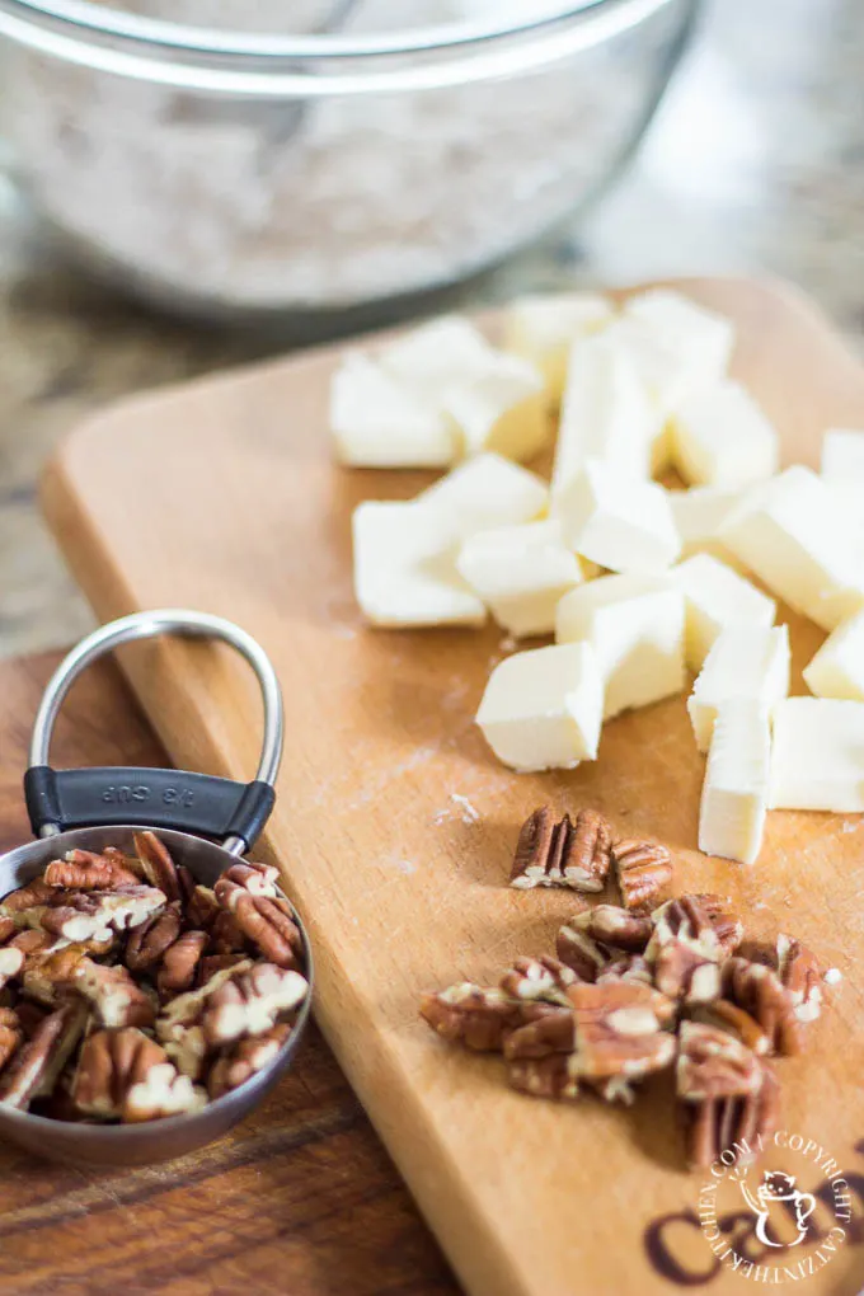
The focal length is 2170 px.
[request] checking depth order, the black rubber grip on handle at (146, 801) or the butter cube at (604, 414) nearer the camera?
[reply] The black rubber grip on handle, by the look of it.
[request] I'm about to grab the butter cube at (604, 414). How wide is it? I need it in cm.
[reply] That'd be about 2.2 cm.
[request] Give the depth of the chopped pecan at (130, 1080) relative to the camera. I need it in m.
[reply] About 0.359 m.
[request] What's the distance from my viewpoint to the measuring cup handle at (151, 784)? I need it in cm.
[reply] It's 40.8 cm away.
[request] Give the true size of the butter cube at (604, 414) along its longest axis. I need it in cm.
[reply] Around 4.1 cm long.
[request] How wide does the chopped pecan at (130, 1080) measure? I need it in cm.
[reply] Probably around 1.5 cm.
